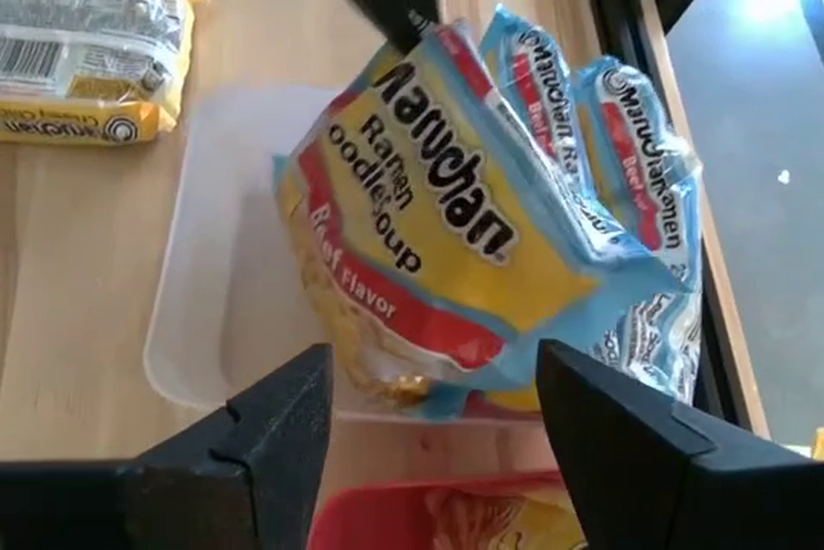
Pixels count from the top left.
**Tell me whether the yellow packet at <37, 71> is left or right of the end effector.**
It's left for the yellow packet at <37, 71>.

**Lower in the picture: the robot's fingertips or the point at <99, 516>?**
The point at <99, 516> is lower in the picture.

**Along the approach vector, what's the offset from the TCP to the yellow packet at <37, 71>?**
Around 152 mm to go.

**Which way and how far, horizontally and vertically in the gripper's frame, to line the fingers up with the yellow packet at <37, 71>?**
Shift 178 mm left and 65 mm up.

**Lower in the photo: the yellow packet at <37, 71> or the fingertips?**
The fingertips are lower in the photo.

